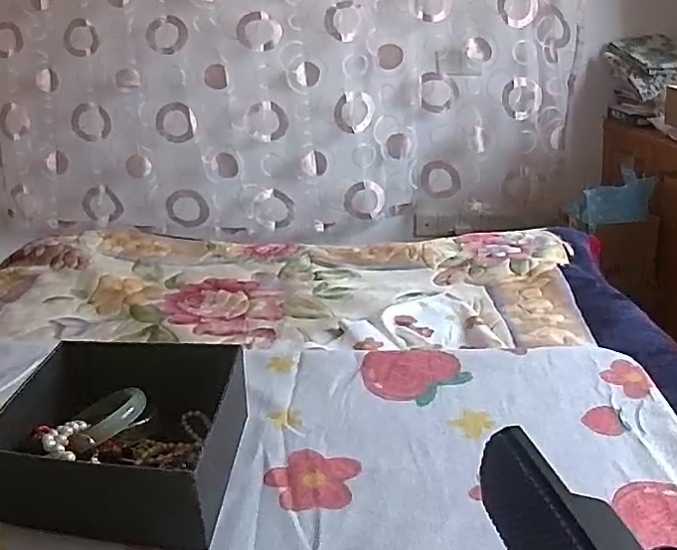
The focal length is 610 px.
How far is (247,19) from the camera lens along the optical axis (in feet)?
6.520

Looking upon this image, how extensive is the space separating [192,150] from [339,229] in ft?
2.011

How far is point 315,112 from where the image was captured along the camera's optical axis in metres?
2.119

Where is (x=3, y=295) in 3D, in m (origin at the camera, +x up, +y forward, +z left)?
(-0.048, 1.169, 0.710)

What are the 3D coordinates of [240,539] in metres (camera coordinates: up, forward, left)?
(-0.139, 0.297, 0.047)

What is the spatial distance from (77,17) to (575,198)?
1978mm

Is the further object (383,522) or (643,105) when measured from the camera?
(643,105)

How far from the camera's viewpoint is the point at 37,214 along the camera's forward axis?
2.196m

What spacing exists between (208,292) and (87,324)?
276 mm

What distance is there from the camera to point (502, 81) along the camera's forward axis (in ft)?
6.781

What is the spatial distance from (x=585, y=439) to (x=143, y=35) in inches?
81.18

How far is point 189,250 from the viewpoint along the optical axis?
150.8 centimetres

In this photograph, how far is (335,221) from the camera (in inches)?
89.15

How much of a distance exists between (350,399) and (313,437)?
0.049m

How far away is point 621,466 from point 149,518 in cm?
27.6

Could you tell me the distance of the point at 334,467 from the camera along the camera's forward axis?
35.5cm

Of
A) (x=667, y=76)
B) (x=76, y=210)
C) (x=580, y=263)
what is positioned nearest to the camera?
(x=580, y=263)

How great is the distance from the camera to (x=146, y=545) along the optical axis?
28.7 cm

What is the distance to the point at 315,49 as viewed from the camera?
203.8 cm

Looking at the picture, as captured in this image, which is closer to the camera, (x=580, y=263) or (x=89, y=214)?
(x=580, y=263)

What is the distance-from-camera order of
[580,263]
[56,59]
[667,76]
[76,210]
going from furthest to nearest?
[76,210] → [56,59] → [667,76] → [580,263]

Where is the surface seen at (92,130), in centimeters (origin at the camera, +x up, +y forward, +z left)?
(54.0, 210.2, 90.0)

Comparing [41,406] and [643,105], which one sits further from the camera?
[643,105]
